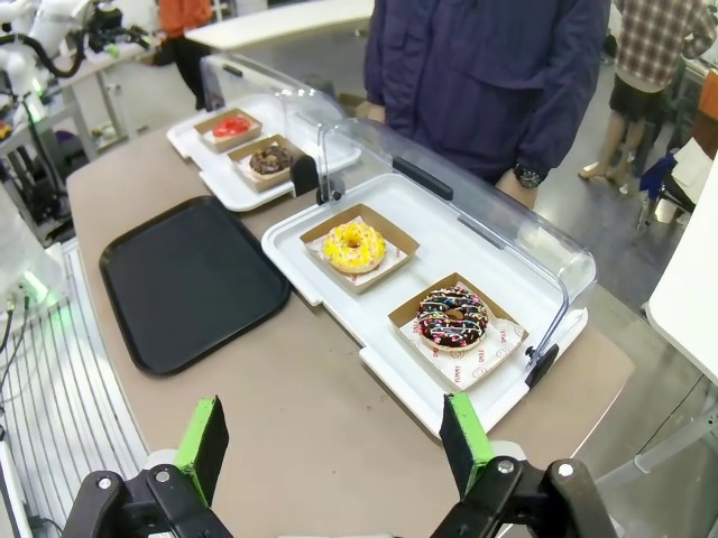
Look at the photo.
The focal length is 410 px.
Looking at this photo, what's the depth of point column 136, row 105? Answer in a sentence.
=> The distance between the camera and point column 136, row 105 comes out to 302.6cm.
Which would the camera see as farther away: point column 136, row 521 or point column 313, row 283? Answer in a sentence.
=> Of point column 136, row 521 and point column 313, row 283, the more distant from the viewpoint is point column 313, row 283.
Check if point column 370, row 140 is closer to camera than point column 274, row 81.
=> yes
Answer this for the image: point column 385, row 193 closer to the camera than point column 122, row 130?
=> yes
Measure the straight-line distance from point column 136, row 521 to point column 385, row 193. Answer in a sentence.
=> Point column 136, row 521 and point column 385, row 193 sit about 71.0cm from each other.
